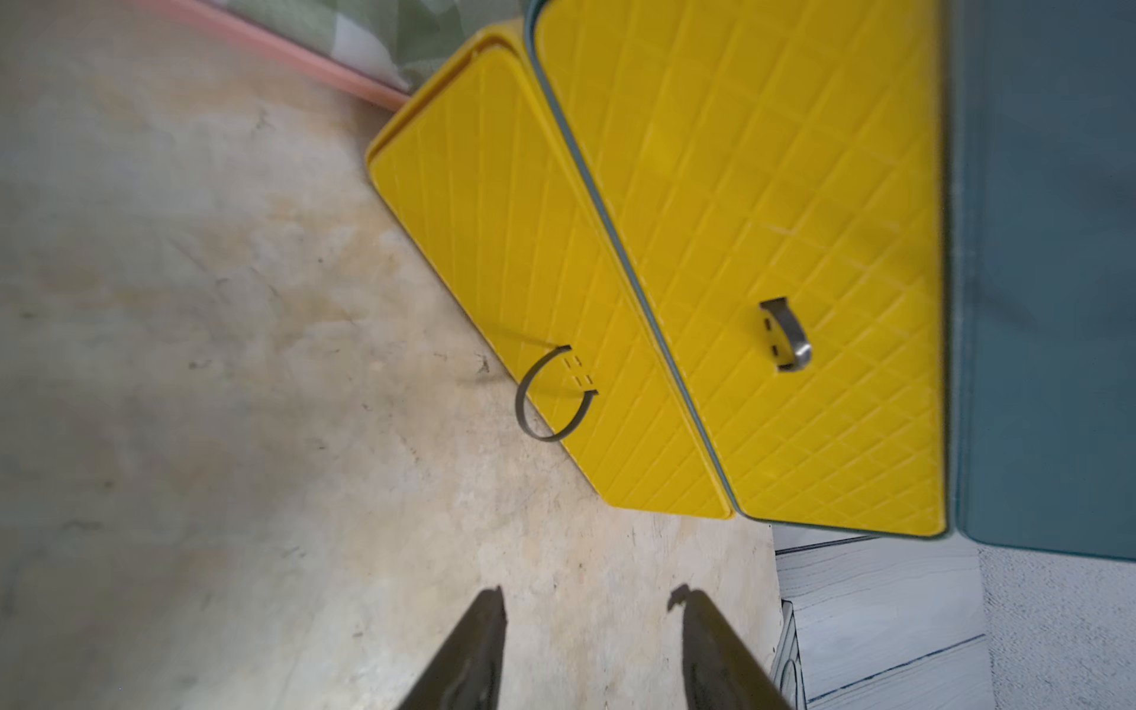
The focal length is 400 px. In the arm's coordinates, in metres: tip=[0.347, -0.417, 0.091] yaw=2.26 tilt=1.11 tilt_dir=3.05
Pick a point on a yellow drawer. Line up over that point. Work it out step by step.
Yellow drawer: pixel (475, 176)
Where the gripper would land: (408, 561)
Offset right in the image ≈ -0.020 m, after correcting for the viewing angle (in raw pixels, the point is right of the landing spot)
Offset up in the image ≈ 0.107 m
Image right, in the arm's axes = (cos(yaw), sin(yaw)) = (cos(2.26), sin(2.26)) = (-0.636, 0.772)
Image up, in the arm's axes = (-sin(yaw), cos(yaw)) = (-0.772, -0.636)
Move = offset right × image right + offset up × image up = -0.020 × (-0.636, 0.772) + 0.107 × (-0.772, -0.636) = (-0.070, -0.083) m
Goal = tip + move = (0.347, -0.417) + (-0.070, -0.083) = (0.277, -0.500) m
Distance to move = √((-0.070)² + (-0.083)²) = 0.109 m
Lined up before moving (within 0.02 m)? 0.109 ≥ 0.02, so no
